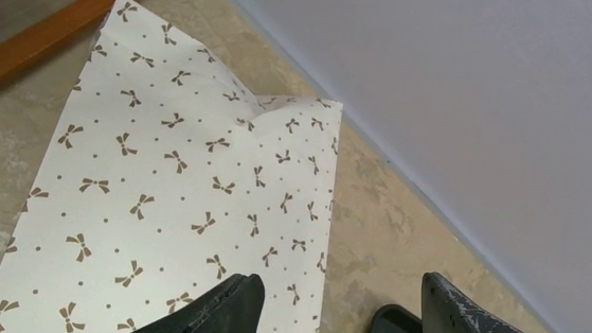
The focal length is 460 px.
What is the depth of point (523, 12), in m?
0.43
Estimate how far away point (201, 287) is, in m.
0.32
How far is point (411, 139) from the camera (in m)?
0.62
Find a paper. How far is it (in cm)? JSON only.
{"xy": [181, 195], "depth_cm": 32.3}
